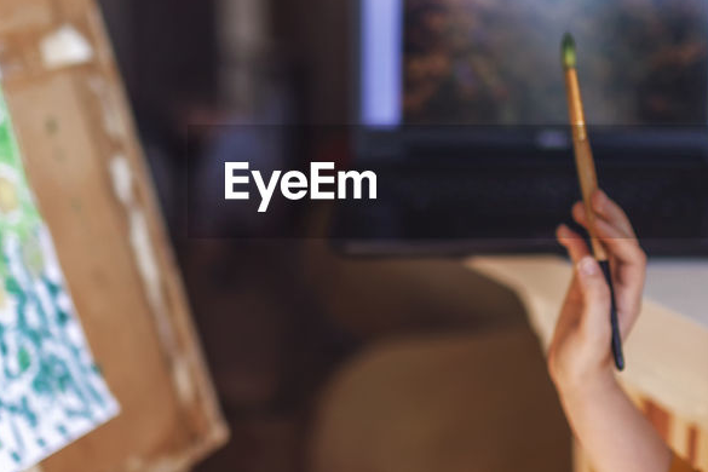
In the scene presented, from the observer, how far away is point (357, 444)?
158cm

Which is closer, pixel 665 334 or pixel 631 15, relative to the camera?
pixel 665 334

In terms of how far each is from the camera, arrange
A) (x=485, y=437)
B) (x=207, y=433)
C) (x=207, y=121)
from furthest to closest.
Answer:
(x=207, y=121) → (x=485, y=437) → (x=207, y=433)

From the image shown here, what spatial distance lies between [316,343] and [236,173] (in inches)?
77.2

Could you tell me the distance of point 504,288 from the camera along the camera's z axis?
82.2 inches

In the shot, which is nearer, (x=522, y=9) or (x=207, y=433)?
(x=207, y=433)

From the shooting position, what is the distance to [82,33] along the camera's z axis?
960 mm

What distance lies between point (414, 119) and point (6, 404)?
553 mm

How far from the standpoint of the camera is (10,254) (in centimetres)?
86

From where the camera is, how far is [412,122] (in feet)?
4.00

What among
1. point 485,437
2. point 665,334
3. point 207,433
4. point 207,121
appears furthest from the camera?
point 207,121

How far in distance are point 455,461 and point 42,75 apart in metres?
0.75

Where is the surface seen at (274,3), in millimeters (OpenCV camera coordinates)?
(-287, -841, 4195)

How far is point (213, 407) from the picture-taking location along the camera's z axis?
1012 millimetres

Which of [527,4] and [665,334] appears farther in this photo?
[527,4]

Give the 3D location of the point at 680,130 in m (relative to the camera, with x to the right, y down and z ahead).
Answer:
(0.34, -0.11, 1.19)

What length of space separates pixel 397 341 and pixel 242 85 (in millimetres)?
2314

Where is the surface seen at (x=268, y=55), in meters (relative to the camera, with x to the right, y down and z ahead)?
(-0.30, -0.63, 4.08)

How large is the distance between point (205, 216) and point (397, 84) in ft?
8.24

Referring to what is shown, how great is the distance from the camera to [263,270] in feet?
11.1

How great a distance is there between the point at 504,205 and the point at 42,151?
0.40m

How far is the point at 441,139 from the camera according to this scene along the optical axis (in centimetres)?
122

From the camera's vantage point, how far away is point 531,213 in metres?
1.01
